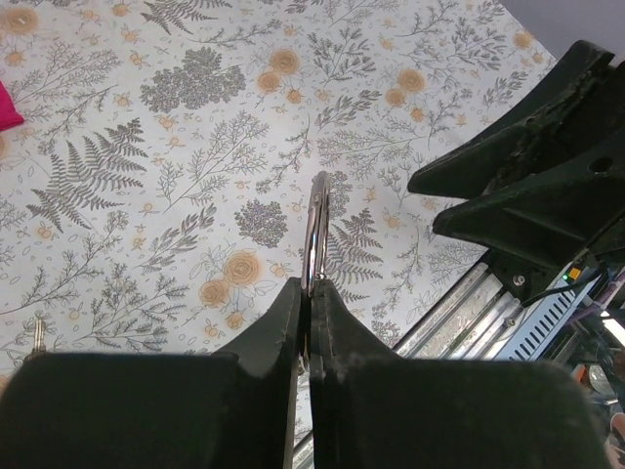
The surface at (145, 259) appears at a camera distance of 41.3 cm.
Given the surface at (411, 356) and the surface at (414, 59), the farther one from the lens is the surface at (414, 59).
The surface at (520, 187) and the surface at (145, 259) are 36.9 cm apart.
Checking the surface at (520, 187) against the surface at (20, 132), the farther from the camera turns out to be the surface at (20, 132).
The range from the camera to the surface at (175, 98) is 46.9 cm.
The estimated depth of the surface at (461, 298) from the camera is 46.9 cm.
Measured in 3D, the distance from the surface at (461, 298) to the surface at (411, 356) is 9.7 cm.
